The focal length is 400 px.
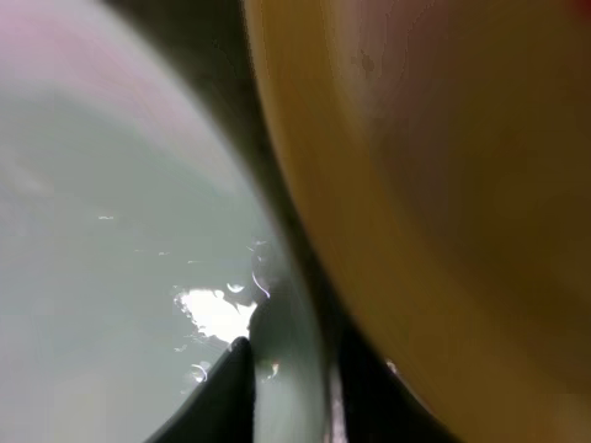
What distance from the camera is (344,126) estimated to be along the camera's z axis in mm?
78

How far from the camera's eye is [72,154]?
0.099 meters

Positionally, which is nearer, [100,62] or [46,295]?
[100,62]

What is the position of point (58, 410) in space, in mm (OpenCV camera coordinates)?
(-79, 63, 131)

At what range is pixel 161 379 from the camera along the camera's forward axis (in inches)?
4.56

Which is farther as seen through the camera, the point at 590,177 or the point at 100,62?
the point at 100,62

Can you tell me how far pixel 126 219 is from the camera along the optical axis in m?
0.101

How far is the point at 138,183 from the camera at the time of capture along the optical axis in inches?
3.81

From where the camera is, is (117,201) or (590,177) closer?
(590,177)

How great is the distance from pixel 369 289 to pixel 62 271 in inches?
3.41

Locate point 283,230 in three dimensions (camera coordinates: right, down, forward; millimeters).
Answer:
(-3, 2, 90)

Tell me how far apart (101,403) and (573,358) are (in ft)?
0.423

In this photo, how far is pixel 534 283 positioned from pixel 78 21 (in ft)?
0.357

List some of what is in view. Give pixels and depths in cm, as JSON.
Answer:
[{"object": "yellow plate", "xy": [488, 185], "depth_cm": 7.4}]

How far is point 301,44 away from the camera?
0.073 m

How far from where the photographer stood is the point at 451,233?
0.080 m

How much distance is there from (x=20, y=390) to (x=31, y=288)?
0.042 m

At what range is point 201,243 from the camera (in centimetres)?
9.7
